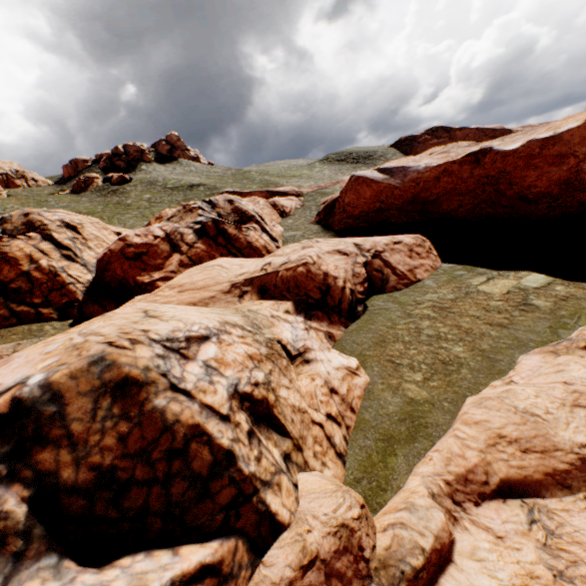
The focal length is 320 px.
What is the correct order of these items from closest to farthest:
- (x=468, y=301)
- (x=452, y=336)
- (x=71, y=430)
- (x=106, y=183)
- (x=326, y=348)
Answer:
1. (x=71, y=430)
2. (x=326, y=348)
3. (x=452, y=336)
4. (x=468, y=301)
5. (x=106, y=183)

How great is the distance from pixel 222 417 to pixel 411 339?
1187 centimetres

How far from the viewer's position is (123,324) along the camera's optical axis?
9.01 meters

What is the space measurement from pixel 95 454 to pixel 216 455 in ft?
7.71

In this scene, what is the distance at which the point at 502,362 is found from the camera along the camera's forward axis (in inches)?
570

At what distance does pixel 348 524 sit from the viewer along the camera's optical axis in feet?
23.1

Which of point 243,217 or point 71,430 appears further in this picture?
point 243,217

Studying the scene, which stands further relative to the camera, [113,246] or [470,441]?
[113,246]

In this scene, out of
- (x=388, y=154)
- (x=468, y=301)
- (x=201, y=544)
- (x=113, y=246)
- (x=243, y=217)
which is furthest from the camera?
(x=388, y=154)

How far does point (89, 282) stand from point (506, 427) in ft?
87.7

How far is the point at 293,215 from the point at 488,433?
36.3 metres

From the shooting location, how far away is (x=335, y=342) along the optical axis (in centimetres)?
1643

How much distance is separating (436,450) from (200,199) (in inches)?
2093

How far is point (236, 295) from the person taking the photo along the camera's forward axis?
61.2 ft

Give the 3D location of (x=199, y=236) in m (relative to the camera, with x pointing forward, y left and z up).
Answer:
(25.81, 7.60, 4.61)

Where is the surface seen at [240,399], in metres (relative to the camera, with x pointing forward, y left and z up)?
(8.30, 1.38, -2.79)

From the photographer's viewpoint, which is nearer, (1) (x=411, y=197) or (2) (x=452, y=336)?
(2) (x=452, y=336)

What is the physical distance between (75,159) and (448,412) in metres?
89.1

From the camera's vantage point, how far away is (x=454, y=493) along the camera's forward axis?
8.31 metres

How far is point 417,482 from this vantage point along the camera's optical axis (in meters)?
8.53

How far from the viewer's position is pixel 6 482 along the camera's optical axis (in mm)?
5716

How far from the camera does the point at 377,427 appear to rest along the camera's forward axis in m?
12.0

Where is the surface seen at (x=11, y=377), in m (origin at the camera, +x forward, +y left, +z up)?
(7.04, 6.28, -1.89)
